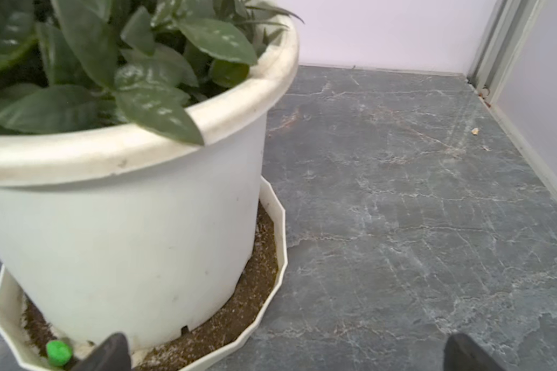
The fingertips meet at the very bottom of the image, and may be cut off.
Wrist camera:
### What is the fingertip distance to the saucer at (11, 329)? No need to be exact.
About 7 inches

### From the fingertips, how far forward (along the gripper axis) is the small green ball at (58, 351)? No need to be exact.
About 2 inches

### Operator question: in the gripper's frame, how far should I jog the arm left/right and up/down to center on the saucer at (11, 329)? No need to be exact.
5 inches to the left, 3 inches down

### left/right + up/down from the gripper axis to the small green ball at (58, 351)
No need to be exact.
5 inches to the left, 3 inches down

